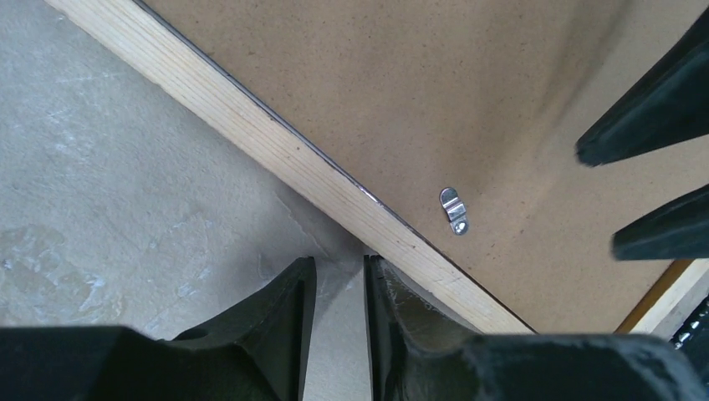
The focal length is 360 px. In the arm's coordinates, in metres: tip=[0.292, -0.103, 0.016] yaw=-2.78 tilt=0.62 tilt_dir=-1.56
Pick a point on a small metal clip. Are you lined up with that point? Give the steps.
Small metal clip: pixel (454, 210)
Where the gripper would land if lowered straight down: (338, 258)
Gap right in the image ≈ 0.050 m
Gap up in the image ≈ 0.021 m
Image right, in the arm's axes = (cos(yaw), sin(yaw)) = (cos(-2.78), sin(-2.78)) = (-0.935, -0.354)
Image up, in the arm's axes = (-sin(yaw), cos(yaw)) = (0.354, -0.935)
Move = gap right × image right + gap up × image up = 0.050 × (-0.935, -0.354) + 0.021 × (0.354, -0.935) = (-0.039, -0.037) m
New position = tip + move = (0.292, -0.103) + (-0.039, -0.037) = (0.253, -0.140) m
Length of the move = √((-0.039)² + (-0.037)²) = 0.054 m
Lined up (within 0.02 m)? 0.054 ≥ 0.02, so no
